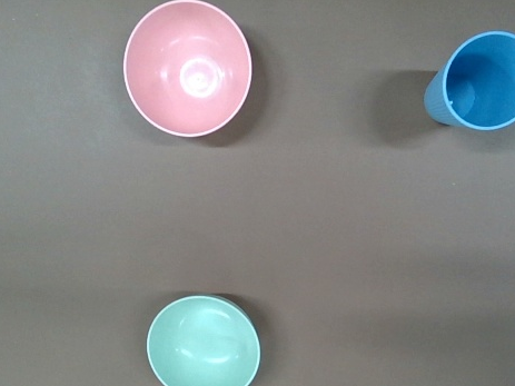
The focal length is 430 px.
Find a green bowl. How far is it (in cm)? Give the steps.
Position in the image: (201, 342)
Endpoints: (147, 348), (259, 348)
Size in pixels = 259 - 147 = 112 px
Physical size ≈ 13.5 cm
Distance = focal length · physical size / size in pixels = 430 · 13.5 / 112 = 51.8 cm
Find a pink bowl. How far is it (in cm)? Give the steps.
Position in the image: (187, 53)
Endpoints: (124, 67), (250, 67)
Size in pixels = 250 - 124 = 126 px
Physical size ≈ 13.5 cm
Distance = focal length · physical size / size in pixels = 430 · 13.5 / 126 = 46.1 cm
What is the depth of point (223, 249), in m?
0.535
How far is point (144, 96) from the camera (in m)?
0.471
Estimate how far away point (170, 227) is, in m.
0.535
